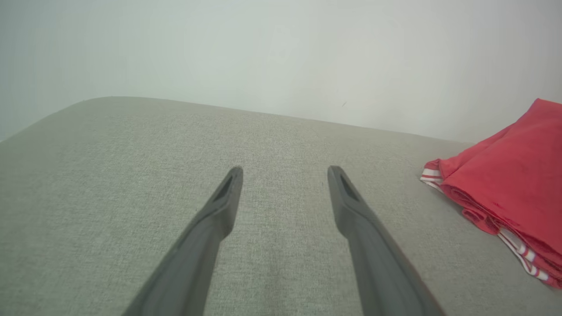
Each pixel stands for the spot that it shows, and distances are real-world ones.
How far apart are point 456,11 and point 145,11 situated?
0.73m

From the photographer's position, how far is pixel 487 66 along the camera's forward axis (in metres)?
0.56

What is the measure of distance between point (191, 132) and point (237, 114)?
11.2 centimetres

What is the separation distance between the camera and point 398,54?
0.54 meters

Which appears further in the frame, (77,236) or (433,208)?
(433,208)

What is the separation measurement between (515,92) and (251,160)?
0.86 meters

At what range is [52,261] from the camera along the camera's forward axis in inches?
5.85

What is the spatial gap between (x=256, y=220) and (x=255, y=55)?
458 mm

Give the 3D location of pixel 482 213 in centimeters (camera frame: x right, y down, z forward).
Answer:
(23.9, 5.4, 24.2)

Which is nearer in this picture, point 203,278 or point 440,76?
point 203,278

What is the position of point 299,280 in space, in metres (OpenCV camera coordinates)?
(0.015, 0.091, 0.169)

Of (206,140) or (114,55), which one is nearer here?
(206,140)

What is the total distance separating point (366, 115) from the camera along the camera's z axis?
62.8 centimetres

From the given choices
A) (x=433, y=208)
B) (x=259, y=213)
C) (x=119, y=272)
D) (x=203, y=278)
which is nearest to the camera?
(x=203, y=278)

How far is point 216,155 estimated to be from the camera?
270mm

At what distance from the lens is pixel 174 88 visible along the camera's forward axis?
54.9 centimetres

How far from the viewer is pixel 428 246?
0.697 feet

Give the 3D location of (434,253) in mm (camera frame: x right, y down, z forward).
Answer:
(155, 87, 208)

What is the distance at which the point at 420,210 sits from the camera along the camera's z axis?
0.25 metres

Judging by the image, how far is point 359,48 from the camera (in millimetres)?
527

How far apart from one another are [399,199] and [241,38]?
48.4 cm

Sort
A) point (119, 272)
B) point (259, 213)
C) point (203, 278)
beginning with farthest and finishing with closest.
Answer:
point (259, 213) > point (119, 272) > point (203, 278)

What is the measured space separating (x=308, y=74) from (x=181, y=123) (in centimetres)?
36.6
